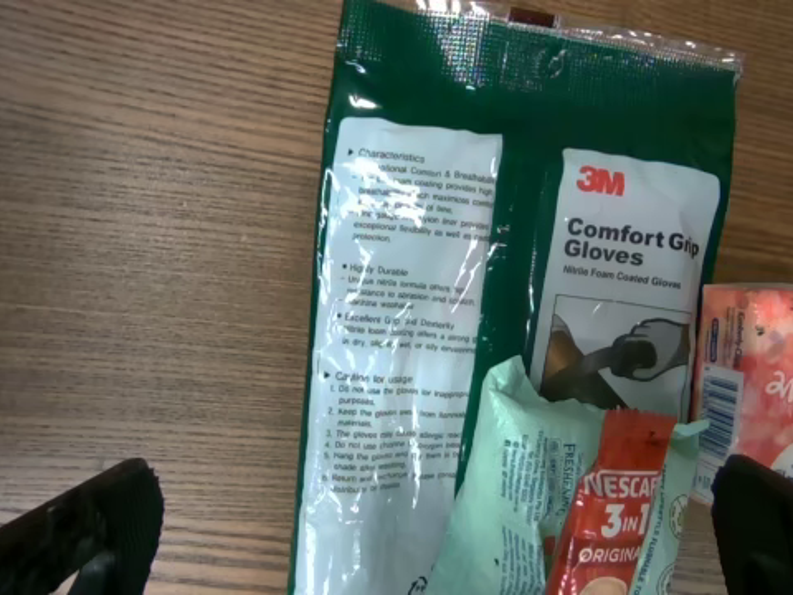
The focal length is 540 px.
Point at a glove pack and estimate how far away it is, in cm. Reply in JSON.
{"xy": [456, 248], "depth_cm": 16.7}
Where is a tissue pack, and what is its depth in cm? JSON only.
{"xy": [785, 389], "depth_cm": 16.7}
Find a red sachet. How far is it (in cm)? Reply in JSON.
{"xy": [613, 513], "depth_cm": 13.1}
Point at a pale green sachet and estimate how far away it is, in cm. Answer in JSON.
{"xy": [508, 480], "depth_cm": 14.0}
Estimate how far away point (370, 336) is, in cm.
16.5
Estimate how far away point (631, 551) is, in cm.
13.4
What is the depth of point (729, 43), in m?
0.19
